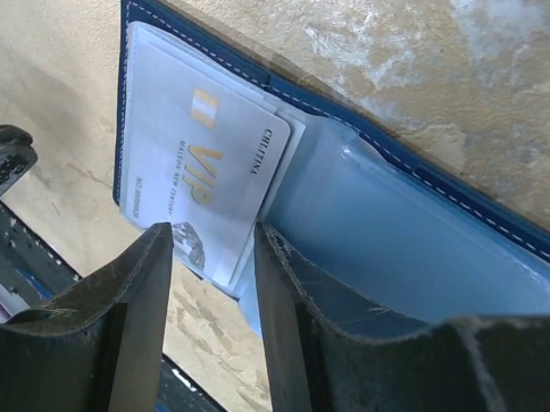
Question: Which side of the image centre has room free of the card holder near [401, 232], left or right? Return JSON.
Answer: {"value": "left"}

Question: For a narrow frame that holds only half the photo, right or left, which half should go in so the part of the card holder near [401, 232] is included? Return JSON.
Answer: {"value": "right"}

